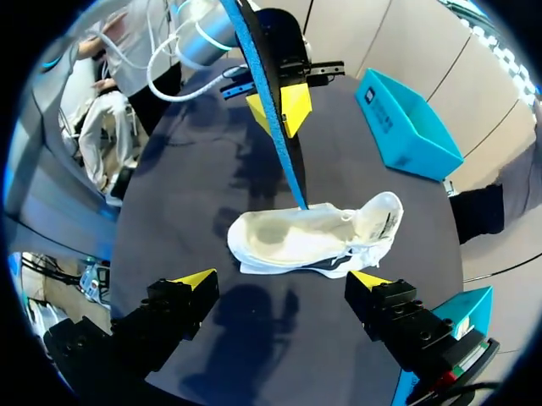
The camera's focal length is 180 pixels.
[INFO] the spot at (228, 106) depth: 0.425 m
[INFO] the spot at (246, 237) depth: 0.194 m
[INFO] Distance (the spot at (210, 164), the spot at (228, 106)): 0.208 m
